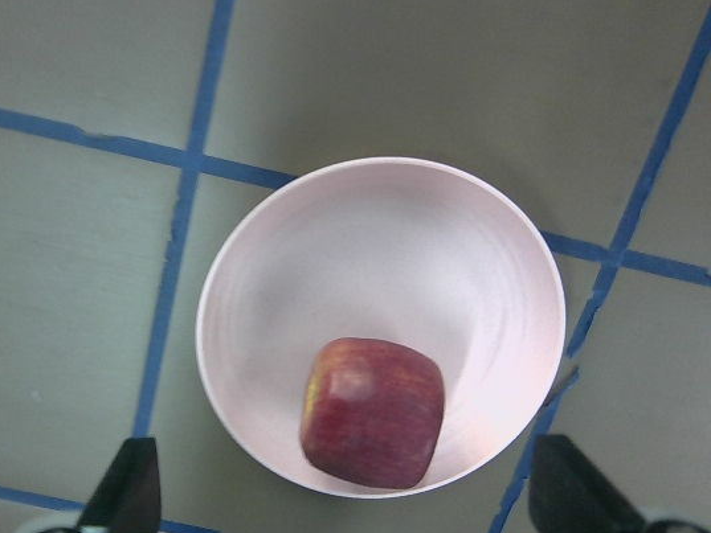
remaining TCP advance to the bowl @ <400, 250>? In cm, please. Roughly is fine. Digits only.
19
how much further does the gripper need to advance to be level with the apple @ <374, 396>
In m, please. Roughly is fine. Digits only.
0.13
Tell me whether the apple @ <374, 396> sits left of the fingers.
no
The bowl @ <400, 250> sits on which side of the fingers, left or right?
right
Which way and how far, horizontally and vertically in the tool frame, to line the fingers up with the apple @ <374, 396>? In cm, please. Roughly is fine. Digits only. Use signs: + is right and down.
(2, 3)
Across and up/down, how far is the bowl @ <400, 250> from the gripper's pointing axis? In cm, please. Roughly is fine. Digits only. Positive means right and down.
(4, -3)
